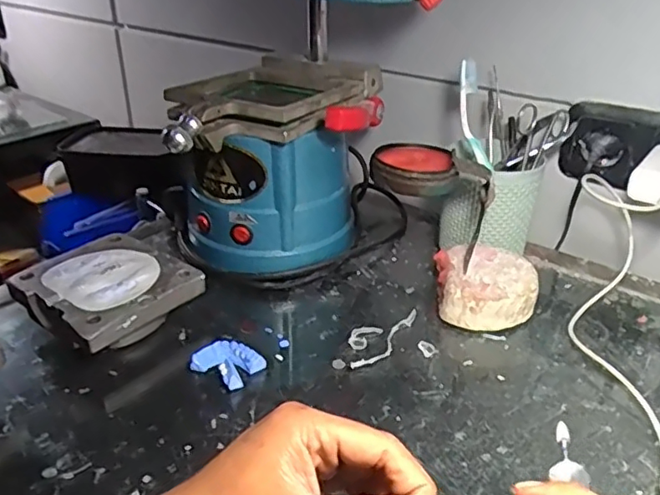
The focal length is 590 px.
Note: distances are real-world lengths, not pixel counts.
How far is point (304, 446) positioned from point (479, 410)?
205 millimetres

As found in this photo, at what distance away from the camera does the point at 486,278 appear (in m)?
0.519

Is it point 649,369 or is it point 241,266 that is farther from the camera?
point 241,266

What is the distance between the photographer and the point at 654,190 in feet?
1.655

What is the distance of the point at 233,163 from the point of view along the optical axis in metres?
0.551

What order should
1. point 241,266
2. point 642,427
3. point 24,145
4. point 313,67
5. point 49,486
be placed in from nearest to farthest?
point 49,486 → point 642,427 → point 241,266 → point 313,67 → point 24,145

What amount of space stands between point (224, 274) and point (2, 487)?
27.1 cm

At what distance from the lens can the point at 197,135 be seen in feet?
1.634

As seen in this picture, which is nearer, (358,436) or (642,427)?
(358,436)

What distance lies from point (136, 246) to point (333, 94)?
0.781 feet

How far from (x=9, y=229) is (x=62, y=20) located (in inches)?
18.93

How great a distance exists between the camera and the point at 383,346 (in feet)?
1.623

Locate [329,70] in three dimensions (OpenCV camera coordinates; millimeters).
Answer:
(0, -195, 654)

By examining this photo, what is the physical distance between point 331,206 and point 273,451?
33.9 centimetres

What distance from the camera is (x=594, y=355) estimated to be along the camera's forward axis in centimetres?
49.0

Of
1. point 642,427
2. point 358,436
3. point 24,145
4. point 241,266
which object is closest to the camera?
point 358,436

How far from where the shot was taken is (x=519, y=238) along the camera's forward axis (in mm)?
593

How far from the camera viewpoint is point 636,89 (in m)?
0.564

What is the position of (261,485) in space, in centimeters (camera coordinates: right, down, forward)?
(-3.0, 10.4, 25.9)

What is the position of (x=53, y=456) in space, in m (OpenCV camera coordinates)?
(-0.184, 0.140, 0.396)

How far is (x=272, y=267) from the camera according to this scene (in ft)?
1.869

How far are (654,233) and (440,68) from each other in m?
0.289

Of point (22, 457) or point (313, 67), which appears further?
point (313, 67)
